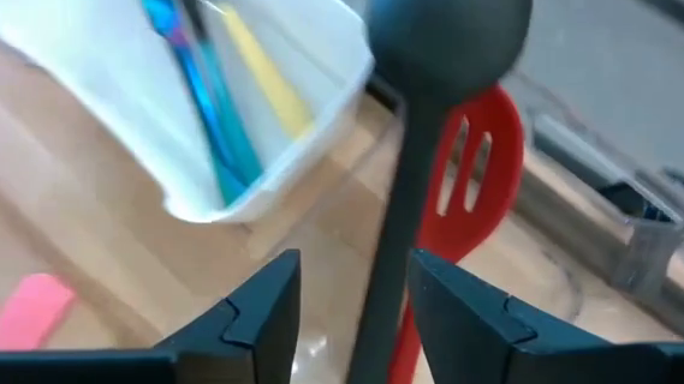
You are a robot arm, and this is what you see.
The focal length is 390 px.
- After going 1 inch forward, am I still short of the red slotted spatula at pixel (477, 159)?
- Yes.
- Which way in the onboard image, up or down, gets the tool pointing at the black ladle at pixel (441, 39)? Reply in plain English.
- Up, in the camera frame.
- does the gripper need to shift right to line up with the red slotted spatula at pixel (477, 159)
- Yes.
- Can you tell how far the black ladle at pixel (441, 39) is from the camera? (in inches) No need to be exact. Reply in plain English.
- Roughly 6 inches.
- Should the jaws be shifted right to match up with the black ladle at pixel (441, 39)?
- Yes.
